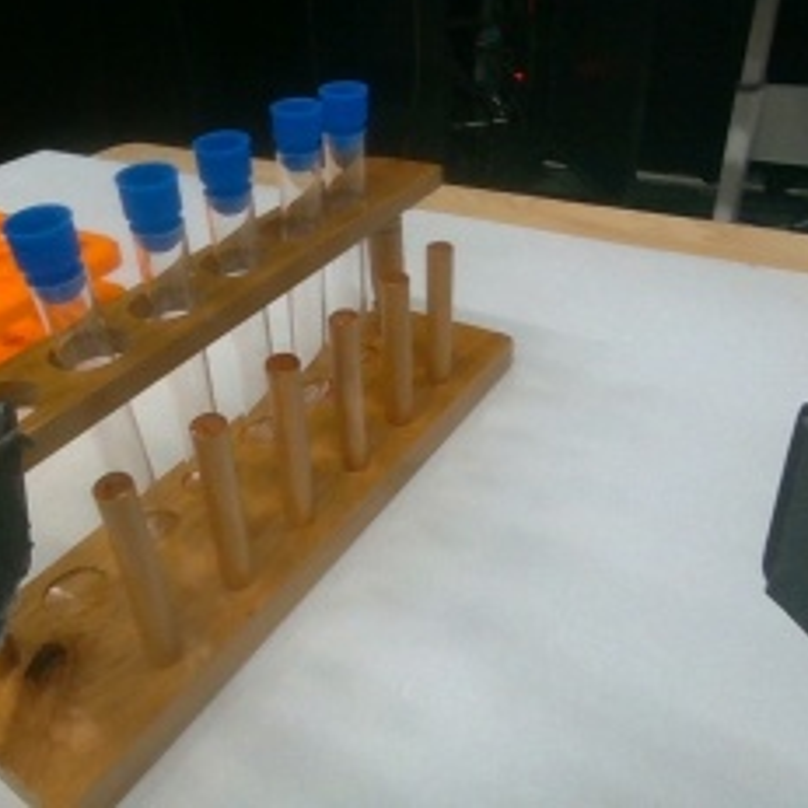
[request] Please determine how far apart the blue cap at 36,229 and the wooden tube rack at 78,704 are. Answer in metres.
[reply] 0.120
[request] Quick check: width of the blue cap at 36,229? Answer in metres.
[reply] 0.015
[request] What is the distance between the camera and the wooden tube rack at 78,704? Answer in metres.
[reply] 0.195
